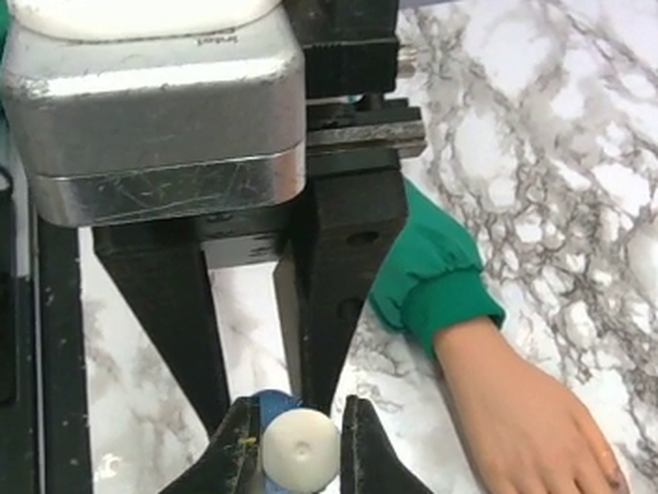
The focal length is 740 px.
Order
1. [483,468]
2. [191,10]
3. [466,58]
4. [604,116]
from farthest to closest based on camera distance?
1. [466,58]
2. [604,116]
3. [483,468]
4. [191,10]

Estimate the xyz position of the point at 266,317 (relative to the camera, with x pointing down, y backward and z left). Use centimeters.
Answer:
(5.4, -55.7, 4.7)

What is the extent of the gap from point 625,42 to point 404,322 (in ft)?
1.318

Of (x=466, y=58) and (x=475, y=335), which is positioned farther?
(x=466, y=58)

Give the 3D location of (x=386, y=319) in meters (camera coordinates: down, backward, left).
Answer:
(0.053, -0.529, -0.041)

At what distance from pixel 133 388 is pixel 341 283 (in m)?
0.382

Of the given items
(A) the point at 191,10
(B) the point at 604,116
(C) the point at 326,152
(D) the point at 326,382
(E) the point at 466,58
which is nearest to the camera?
(A) the point at 191,10

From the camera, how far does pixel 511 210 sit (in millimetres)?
610

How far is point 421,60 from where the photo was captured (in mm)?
718

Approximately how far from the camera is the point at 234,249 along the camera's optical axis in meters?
0.220

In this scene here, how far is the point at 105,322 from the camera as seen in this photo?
0.559 metres

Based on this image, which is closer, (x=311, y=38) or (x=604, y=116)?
(x=311, y=38)

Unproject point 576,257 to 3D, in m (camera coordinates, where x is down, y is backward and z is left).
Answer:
(0.009, -0.581, -0.196)

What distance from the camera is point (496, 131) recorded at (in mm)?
662

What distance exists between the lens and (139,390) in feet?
1.725

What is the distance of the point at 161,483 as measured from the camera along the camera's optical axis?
48.4 cm

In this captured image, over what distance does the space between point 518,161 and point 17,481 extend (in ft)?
1.534

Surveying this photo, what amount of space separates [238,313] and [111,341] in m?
0.097

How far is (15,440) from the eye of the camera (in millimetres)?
505

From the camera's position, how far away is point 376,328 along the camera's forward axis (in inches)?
21.59

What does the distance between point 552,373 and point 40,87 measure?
482 mm

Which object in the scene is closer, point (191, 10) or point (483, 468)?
point (191, 10)

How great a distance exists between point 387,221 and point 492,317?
364 millimetres
